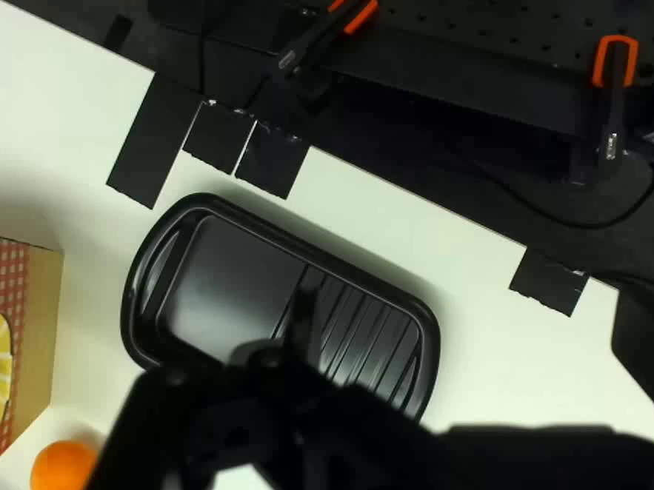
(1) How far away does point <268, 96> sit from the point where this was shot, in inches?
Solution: ~49.7 in
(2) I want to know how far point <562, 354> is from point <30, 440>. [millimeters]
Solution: ~472 mm
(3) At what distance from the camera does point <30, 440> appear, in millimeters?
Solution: ~515 mm
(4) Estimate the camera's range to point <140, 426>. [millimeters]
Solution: ~97 mm
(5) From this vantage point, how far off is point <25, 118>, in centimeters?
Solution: ~49.9 cm
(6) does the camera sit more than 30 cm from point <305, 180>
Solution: yes
